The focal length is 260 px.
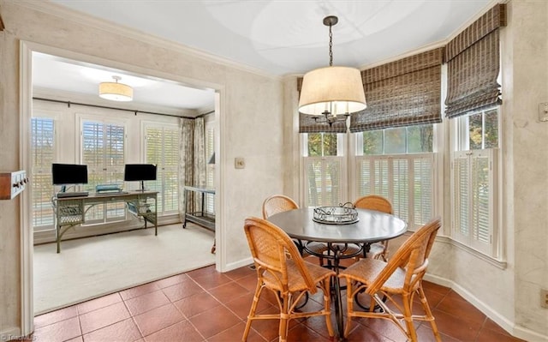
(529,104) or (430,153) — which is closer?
(529,104)

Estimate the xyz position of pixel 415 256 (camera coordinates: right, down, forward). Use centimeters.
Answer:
(82, 49, 148)

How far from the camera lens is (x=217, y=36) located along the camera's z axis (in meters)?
2.48

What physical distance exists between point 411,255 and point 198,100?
4.48 meters

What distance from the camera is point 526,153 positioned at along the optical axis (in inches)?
70.9

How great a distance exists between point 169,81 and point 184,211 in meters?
3.53

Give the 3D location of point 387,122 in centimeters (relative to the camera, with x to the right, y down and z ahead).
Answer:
(133, -57, 300)

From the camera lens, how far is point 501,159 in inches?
77.6

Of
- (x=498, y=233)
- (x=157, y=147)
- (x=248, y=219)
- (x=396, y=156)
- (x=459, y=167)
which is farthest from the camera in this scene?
(x=157, y=147)

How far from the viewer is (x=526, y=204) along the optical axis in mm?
1804

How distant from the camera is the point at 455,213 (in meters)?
2.51

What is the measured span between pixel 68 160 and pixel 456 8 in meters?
5.57

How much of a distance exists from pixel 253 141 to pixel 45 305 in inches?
101

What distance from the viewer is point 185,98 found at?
4734 millimetres

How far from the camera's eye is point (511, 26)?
6.07ft

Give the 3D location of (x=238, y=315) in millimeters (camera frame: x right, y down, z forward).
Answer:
(-296, 1199, 2139)

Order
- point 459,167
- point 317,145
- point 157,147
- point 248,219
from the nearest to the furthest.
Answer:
point 248,219, point 459,167, point 317,145, point 157,147

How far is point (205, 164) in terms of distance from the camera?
18.1 ft

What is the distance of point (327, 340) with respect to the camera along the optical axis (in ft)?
5.87

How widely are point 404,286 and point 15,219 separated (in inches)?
108

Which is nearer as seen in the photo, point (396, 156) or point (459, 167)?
point (459, 167)

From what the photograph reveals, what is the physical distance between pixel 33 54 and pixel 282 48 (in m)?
2.14

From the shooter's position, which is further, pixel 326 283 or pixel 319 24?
pixel 319 24
